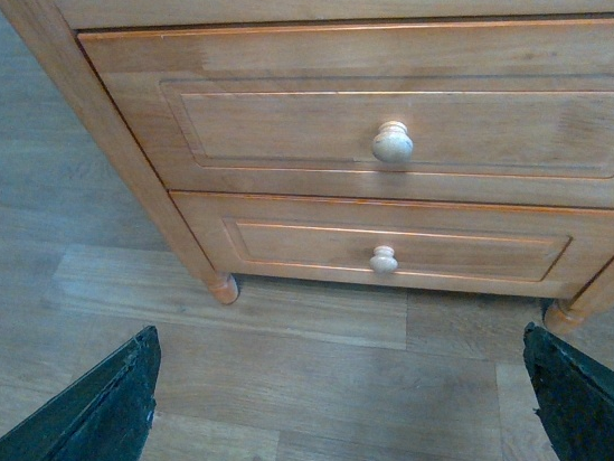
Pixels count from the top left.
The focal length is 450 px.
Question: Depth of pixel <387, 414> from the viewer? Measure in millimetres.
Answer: 499 mm.

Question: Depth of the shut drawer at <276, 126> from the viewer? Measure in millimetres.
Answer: 296 mm.

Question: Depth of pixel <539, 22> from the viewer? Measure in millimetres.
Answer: 215 mm.

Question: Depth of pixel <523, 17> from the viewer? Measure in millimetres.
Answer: 216 mm.

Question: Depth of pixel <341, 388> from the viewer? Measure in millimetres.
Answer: 521 mm.

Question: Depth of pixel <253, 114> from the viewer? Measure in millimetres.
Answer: 290 mm.

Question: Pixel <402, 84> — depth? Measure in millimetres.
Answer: 254 mm.

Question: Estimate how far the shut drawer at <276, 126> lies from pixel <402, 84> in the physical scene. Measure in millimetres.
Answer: 86 mm.

